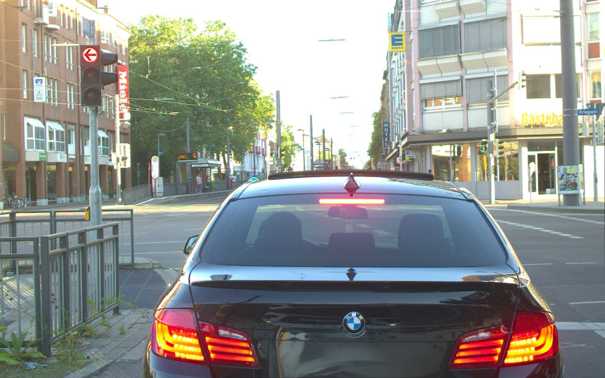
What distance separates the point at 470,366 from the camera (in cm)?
396

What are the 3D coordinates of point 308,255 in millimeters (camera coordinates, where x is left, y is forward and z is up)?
(-30, 4056, -262)

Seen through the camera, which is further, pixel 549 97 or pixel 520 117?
pixel 549 97

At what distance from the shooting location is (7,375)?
26.0 feet

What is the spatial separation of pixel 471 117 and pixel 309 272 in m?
56.3

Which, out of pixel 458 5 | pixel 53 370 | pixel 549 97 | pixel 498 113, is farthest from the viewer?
pixel 549 97

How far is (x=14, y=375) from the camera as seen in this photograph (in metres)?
7.76

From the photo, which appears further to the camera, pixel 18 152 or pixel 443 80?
pixel 18 152

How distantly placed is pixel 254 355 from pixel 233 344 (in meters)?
0.10

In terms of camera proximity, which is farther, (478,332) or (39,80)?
(39,80)

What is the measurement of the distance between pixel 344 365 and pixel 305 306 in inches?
10.1

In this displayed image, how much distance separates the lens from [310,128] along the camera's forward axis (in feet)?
253

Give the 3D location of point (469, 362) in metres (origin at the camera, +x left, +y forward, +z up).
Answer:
(-0.62, 3.95, -0.64)

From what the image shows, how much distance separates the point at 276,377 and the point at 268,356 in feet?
0.34

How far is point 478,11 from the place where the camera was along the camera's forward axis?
58.8 m

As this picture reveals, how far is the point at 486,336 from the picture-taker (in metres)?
4.02

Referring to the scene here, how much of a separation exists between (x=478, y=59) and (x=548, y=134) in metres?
5.62

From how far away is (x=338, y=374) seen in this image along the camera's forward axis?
394 centimetres

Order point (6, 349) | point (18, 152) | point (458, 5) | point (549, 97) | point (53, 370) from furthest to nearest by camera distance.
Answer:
point (18, 152) → point (549, 97) → point (458, 5) → point (6, 349) → point (53, 370)

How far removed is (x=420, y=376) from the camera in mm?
3924

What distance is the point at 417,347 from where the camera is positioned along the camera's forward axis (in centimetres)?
392

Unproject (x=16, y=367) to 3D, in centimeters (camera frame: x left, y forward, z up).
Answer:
(213, 809, -136)

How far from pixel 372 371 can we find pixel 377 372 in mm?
25
